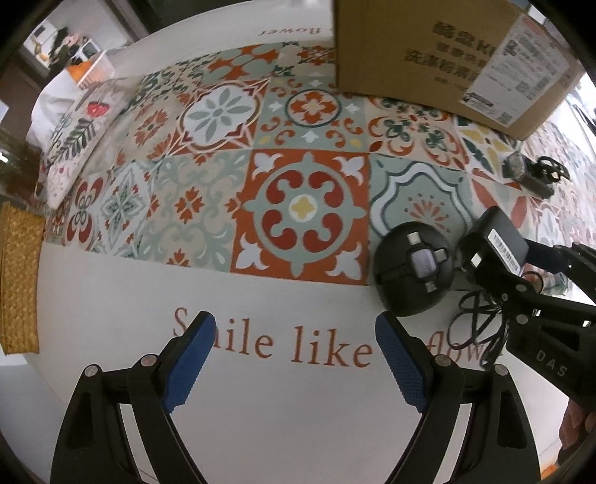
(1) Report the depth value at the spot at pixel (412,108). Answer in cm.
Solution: 16.5 cm
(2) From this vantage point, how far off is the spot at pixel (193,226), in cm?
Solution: 16.7 cm
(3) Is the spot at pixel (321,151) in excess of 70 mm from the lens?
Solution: yes
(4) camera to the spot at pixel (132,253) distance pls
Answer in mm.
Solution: 171 mm
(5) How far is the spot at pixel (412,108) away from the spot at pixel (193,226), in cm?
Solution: 22.5 cm
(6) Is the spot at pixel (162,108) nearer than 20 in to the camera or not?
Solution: yes
